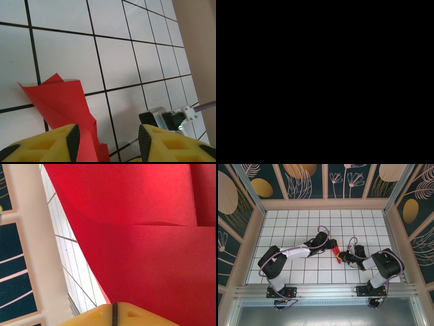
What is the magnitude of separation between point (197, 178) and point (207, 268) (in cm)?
3.5

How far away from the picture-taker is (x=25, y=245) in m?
0.722

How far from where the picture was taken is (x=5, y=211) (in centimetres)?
69.9

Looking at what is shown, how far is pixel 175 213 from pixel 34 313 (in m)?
0.745

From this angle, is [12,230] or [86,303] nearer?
[86,303]

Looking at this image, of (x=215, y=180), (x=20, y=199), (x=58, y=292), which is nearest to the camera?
(x=215, y=180)

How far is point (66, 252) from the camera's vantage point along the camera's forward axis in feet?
1.746

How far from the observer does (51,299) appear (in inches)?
29.87

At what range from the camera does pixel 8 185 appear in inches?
27.43

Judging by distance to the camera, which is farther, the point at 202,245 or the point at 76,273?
the point at 76,273

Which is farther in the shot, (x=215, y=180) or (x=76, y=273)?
(x=76, y=273)

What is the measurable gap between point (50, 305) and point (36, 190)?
385 mm

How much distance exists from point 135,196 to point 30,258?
2.207ft

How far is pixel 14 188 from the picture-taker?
702 mm

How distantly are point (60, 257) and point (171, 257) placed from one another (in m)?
0.642

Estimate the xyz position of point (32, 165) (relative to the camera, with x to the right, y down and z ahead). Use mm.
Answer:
(-244, -256, 709)

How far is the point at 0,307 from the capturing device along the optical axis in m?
0.712

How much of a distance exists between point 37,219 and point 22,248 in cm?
10.4

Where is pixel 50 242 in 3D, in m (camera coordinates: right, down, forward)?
(-0.191, -0.007, 0.740)

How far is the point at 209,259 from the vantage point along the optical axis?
0.084m

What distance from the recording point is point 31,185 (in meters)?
0.713

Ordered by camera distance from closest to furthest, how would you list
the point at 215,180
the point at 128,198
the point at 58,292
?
the point at 215,180, the point at 128,198, the point at 58,292

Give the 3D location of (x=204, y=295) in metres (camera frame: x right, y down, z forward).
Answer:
(0.038, 0.020, 0.089)
